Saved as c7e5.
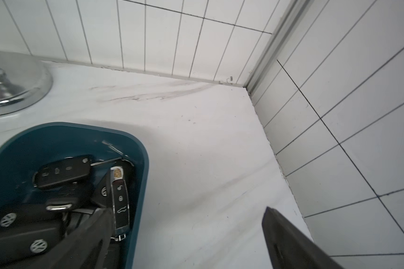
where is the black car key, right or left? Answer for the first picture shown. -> left
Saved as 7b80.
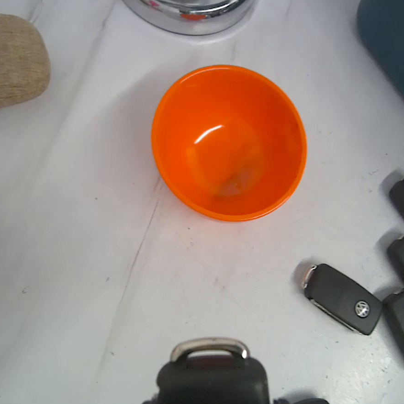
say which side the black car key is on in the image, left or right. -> right
